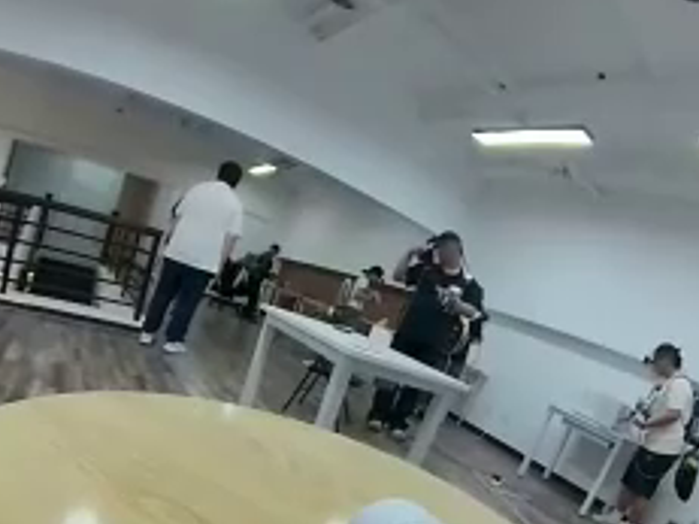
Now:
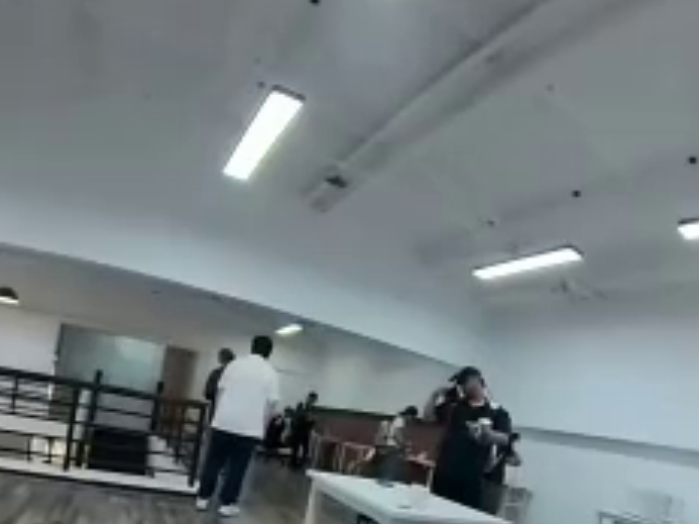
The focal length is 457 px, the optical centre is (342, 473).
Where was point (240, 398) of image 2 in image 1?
[198, 226]
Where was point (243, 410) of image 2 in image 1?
[200, 240]
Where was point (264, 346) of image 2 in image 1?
[232, 175]
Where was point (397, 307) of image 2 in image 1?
[385, 158]
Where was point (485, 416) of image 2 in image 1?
[457, 285]
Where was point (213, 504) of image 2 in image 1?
[158, 340]
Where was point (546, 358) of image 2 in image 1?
[531, 245]
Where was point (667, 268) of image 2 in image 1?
[678, 179]
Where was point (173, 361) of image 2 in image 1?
[132, 191]
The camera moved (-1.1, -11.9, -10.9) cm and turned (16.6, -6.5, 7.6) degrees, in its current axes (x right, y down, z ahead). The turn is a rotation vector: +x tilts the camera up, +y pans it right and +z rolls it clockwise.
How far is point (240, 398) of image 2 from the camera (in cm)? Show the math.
In image 1: (198, 226)
Lens distortion: too large to triangulate
Depth ≈ 398.7 cm
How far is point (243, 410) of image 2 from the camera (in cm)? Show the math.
In image 1: (200, 240)
Lens distortion: too large to triangulate
Depth ≈ 400.2 cm
